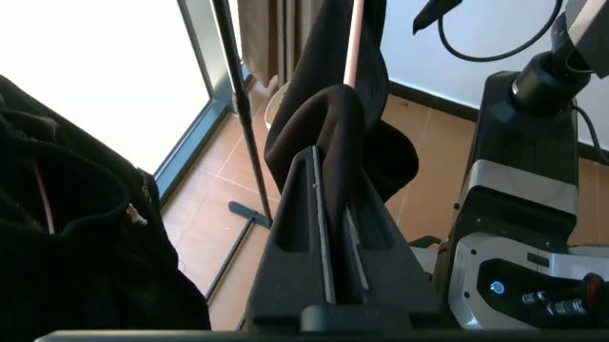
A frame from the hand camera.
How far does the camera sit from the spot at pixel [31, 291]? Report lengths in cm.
21 centimeters
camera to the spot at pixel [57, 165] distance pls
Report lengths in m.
0.32 meters
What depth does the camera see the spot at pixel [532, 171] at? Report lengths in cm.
47 centimeters
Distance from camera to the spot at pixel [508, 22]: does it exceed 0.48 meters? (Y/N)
Y
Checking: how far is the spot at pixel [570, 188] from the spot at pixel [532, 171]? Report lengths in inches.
2 inches
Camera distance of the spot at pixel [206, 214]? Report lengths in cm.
138 centimeters
